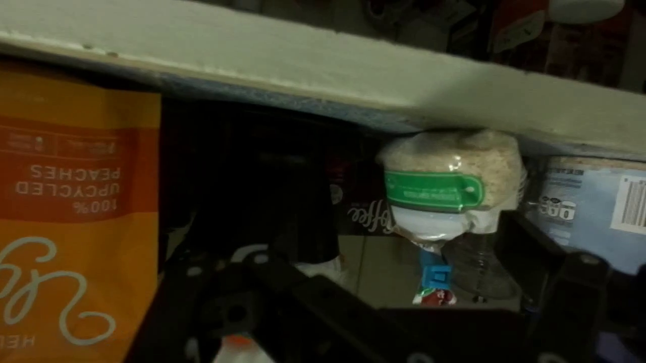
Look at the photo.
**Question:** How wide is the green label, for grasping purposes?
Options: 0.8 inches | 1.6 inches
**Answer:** 0.8 inches

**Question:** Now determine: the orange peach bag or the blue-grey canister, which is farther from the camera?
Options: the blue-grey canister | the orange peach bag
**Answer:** the blue-grey canister

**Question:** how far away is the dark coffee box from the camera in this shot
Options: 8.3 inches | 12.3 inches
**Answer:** 12.3 inches

